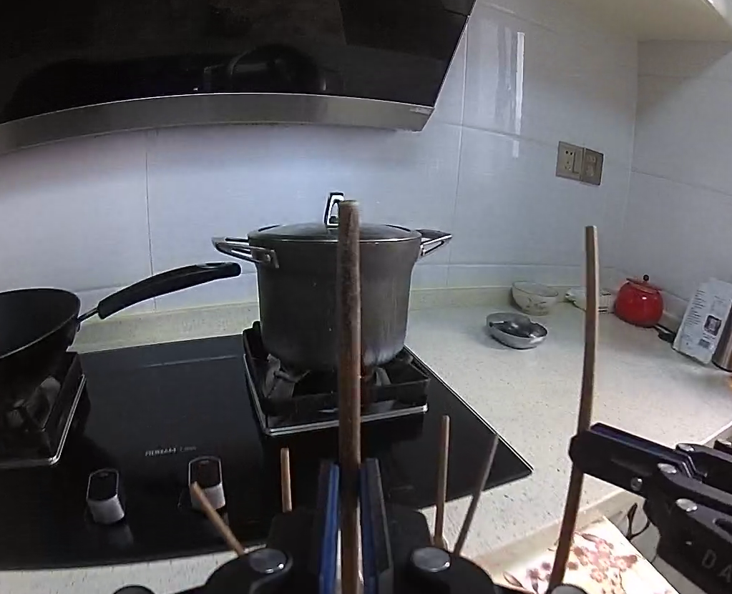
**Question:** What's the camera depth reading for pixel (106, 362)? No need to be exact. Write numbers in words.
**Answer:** Sixty-one centimetres.

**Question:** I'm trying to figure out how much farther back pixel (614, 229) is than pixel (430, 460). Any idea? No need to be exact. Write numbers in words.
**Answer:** Sixty-six centimetres.

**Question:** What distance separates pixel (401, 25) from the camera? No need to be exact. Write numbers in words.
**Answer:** Fifty-seven centimetres.

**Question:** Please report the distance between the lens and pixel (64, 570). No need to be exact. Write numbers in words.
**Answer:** Twenty-six centimetres.

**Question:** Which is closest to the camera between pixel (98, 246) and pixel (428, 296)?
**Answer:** Pixel (98, 246).

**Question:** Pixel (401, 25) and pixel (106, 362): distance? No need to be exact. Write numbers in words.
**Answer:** Sixty-nine centimetres.

